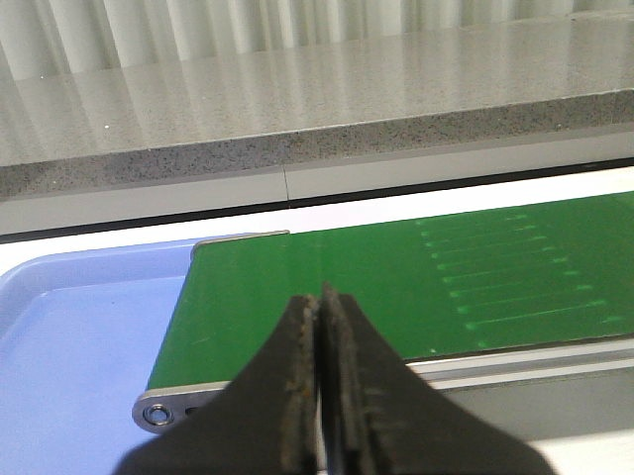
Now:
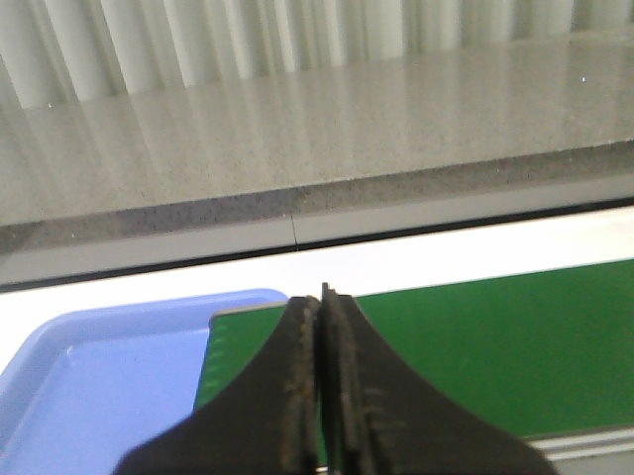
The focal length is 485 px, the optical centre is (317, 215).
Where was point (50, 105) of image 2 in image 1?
[42, 76]
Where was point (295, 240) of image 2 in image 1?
[288, 197]
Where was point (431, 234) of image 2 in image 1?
[429, 189]
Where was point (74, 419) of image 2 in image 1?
[44, 355]
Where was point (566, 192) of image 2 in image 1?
[569, 147]
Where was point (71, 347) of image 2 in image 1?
[46, 292]
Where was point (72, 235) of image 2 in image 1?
[53, 181]
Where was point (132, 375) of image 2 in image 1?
[108, 315]
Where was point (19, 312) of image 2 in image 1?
out of view
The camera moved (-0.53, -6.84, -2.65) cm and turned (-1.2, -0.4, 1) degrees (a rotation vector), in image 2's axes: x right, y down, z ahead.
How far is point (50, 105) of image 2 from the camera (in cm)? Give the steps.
In image 1: (42, 76)
Lens distortion: small
Corrected for the turn = (42, 76) rotated by (1.2, 0.4, -1) degrees = (42, 70)
Parallax in y = 70 - 105 = -35 px
Pixels from centre = 70 - 215 = -145 px
Depth = (focal length * move down - pixels from centre * move ahead) / parallax = (485 * (-6.84) - (-145) * (-2.65)) / (-35) = (-3317.4 - 384.25) / (-35) = -3701.65 / (-35) = 105.8 cm
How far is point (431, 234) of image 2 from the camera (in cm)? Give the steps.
In image 1: (429, 189)
Lens distortion: small
Corrected for the turn = (429, 189) rotated by (1.2, 0.4, -1) degrees = (432, 177)
Parallax in y = 177 - 234 = -57 px
Pixels from centre = 177 - 215 = -38 px
Depth = (focal length * move down - pixels from centre * move ahead) / parallax = (485 * (-6.84) - (-38) * (-2.65)) / (-57) = (-3317.4 - 100.7) / (-57) = -3418.1 / (-57) = 60.0 cm
